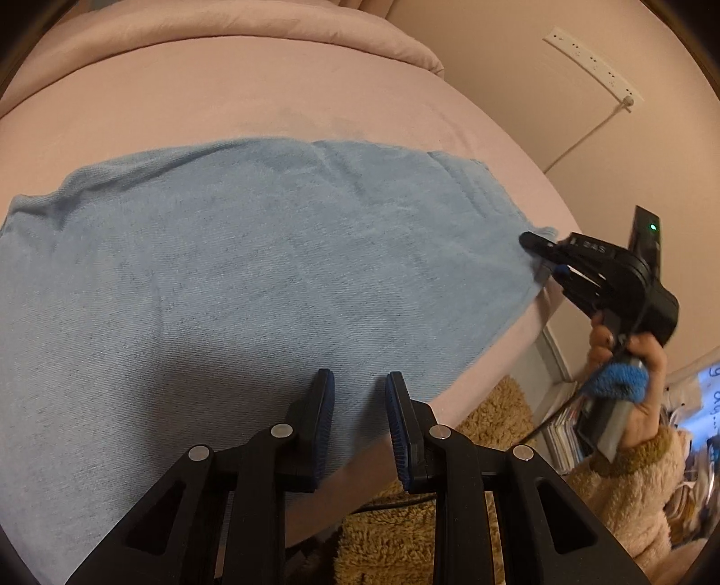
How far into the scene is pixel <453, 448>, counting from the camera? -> 65 millimetres
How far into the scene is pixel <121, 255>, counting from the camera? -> 101 millimetres
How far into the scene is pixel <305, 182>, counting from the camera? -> 171 millimetres
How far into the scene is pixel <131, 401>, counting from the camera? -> 77 millimetres
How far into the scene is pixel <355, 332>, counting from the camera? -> 134 millimetres
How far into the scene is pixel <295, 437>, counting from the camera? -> 71 millimetres
